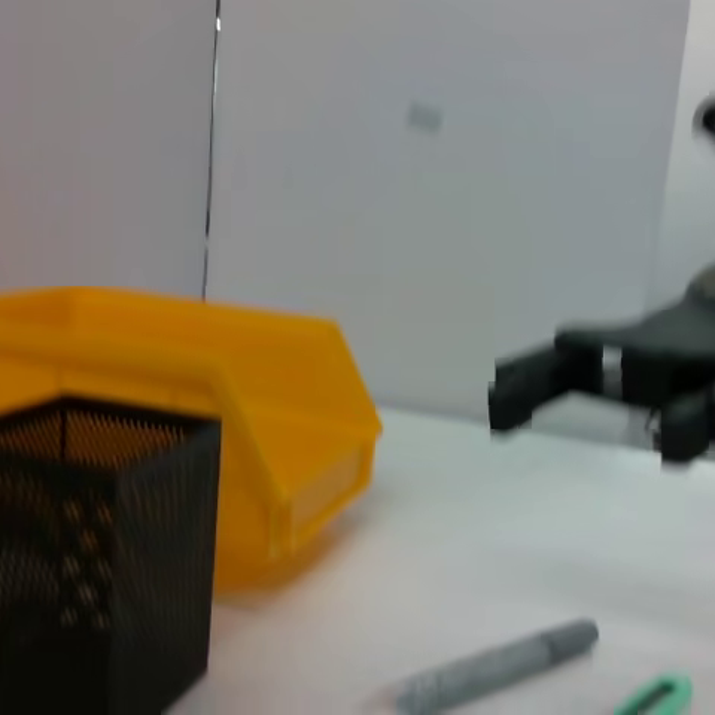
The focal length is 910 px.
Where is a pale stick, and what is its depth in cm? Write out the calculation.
Pixel: (504, 668)
Edge pixels: (489, 650), (503, 687)
Span in the image = sqrt((503 - 489)^2 + (687 - 650)^2) = 40 px
Actual span: about 1.6 cm
Distance from the camera = focal length * actual span / span in the image = 910 * 1.6 / 40 = 36.4 cm
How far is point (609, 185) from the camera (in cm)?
74.9
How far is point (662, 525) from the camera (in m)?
0.59
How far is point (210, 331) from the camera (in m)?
0.55
